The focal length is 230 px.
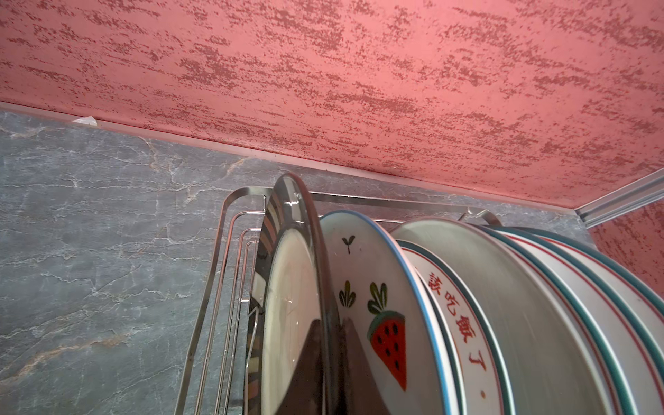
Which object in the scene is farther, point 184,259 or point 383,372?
point 184,259

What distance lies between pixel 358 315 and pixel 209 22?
12.21 inches

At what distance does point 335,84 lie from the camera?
0.995 ft

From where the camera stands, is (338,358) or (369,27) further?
(369,27)

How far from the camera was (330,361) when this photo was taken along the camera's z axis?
7.0cm

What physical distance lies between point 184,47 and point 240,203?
7.46 inches

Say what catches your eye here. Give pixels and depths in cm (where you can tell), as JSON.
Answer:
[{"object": "watermelon plate", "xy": [380, 323], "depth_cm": 13.8}, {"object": "dark-rimmed plate", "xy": [287, 287]}]

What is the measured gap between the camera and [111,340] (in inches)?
9.26

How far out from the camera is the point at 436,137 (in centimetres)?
36.8

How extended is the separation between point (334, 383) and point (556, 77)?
39.9 centimetres

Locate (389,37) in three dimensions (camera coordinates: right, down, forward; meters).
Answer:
(0.068, -0.168, 0.255)

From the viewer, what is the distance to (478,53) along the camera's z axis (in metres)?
0.26

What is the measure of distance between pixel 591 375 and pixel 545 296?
0.03 meters

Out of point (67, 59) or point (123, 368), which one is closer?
point (123, 368)

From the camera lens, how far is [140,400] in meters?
0.22

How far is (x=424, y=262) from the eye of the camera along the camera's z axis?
0.609 feet

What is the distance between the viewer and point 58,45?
0.28 metres

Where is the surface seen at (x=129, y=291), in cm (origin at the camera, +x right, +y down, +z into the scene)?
(-22.0, 9.3, 25.8)
